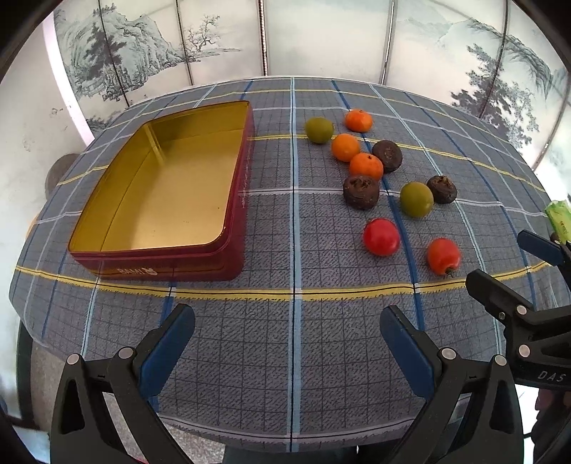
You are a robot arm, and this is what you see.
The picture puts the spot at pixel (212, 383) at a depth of 12.5 centimetres.
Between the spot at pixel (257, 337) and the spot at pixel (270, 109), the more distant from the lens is the spot at pixel (270, 109).
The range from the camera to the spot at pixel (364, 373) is 12.6 centimetres.
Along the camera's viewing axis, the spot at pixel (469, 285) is 10.1 centimetres out.
